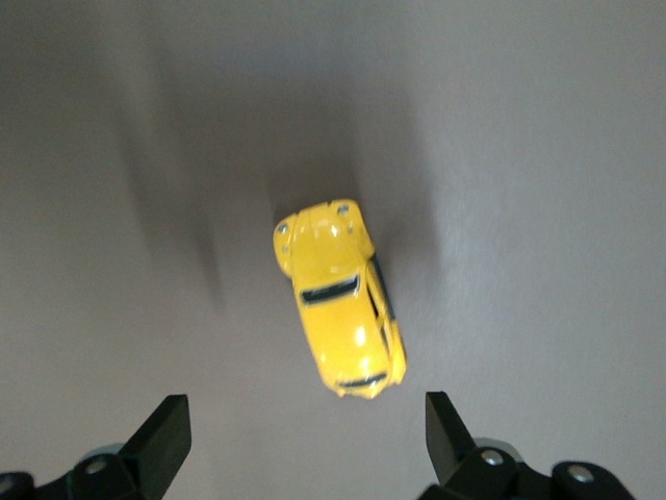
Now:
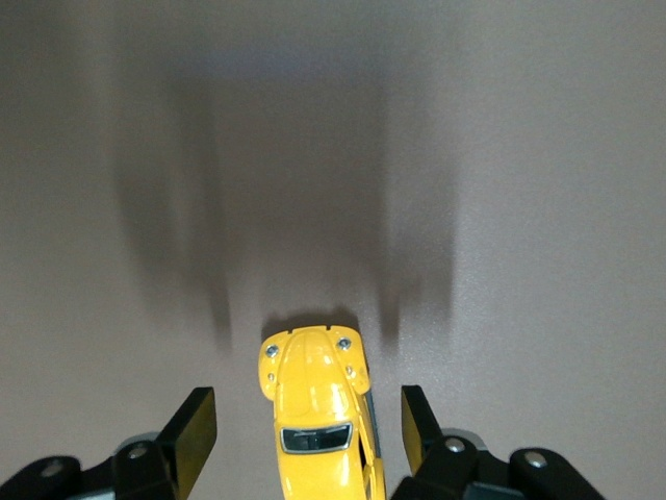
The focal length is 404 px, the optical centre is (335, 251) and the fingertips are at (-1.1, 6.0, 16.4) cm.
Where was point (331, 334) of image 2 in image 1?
[332, 207]
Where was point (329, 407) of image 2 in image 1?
[338, 264]
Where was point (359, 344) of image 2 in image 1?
[356, 208]
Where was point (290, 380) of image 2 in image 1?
[301, 249]
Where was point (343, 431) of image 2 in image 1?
[353, 282]
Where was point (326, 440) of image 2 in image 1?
[339, 291]
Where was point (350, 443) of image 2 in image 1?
[359, 290]
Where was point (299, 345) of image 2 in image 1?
[305, 220]
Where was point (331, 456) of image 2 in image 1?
[345, 304]
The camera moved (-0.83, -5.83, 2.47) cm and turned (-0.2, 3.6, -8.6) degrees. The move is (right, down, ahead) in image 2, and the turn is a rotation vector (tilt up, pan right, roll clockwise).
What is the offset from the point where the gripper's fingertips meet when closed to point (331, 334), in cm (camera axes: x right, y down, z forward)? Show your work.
Match in image 1: (332, 207)
Lens distortion: small
With the camera's turn undone = (332, 207) rotated by (0.2, -3.6, 8.6) degrees = (313, 204)
Parallax in y = 204 − 334 = -130 px
Pixels from centre = 204 − 251 = -47 px
Depth = (focal length × move down − pixels from centre × move ahead) ÷ parallax = (404 × (-5.83) − (-47) × 2.47) ÷ (-130) = (-2355.32 − (-116.09)) ÷ (-130) = -2239.23 ÷ (-130) = 17.2 cm
Right of the camera = (x − centre x) × depth ÷ focal length = (331 − 335) × 17.2 ÷ 404 = -0.2 cm
Down from the camera = (y − centre y) × depth ÷ focal length = (334 − 251) × 17.2 ÷ 404 = 3.5 cm
From the fingertips = (right, down, depth) − fingertips = (-0.2, 3.5, 17.2) − (-1.1, 6.0, 16.4) = (0.9, -2.5, 0.8) cm
Between the fingers? no
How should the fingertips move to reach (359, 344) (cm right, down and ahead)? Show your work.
Match in image 1: (356, 208)
Lens distortion: small
With the camera's turn undone = (356, 208) rotated by (0.2, -3.6, 8.6) degrees = (337, 208)
Parallax in y = 208 − 344 = -136 px
Pixels from centre = 208 − 251 = -43 px
Depth = (focal length × move down − pixels from centre × move ahead) ÷ parallax = (404 × (-5.83) − (-43) × 2.47) ÷ (-136) = (-2355.32 − (-106.21)) ÷ (-136) = -2249.11 ÷ (-136) = 16.5 cm
Right of the camera = (x − centre x) × depth ÷ focal length = (359 − 335) × 16.5 ÷ 404 = 1.0 cm
Down from the camera = (y − centre y) × depth ÷ focal length = (344 − 251) × 16.5 ÷ 404 = 3.8 cm
From the fingertips = (right, down, depth) − fingertips = (1.0, 3.8, 16.5) − (-1.1, 6.0, 16.4) = (2.1, -2.2, 0.1) cm
Between the fingers? no
